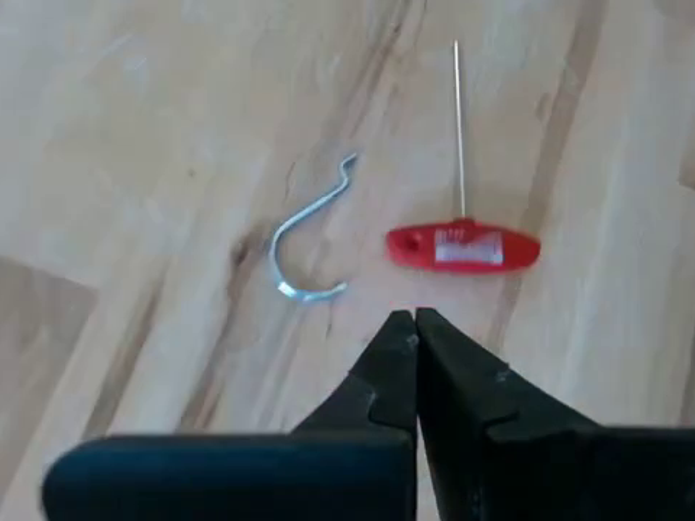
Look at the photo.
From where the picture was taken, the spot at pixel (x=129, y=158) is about 8.4 in away.
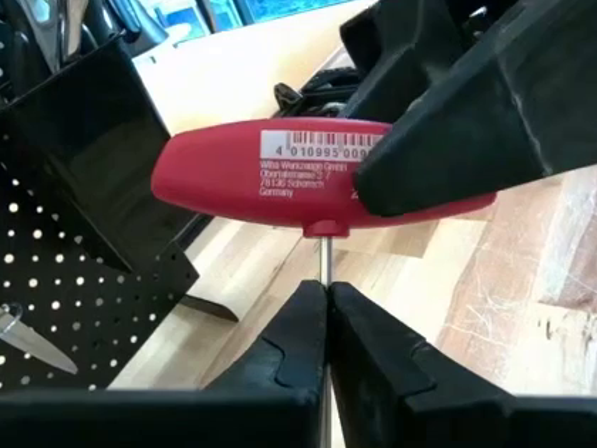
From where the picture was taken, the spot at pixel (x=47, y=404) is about 1.4 in away.
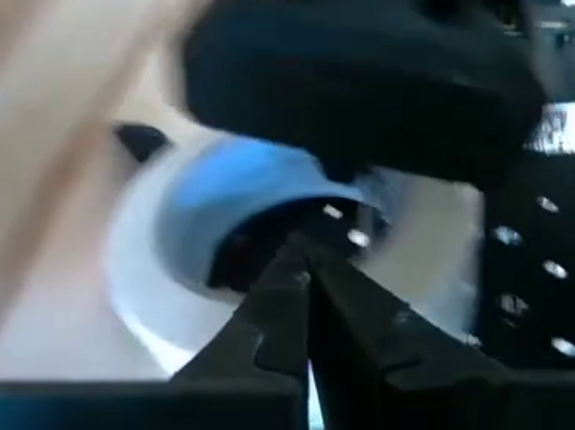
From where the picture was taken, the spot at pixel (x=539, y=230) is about 6.8 in away.
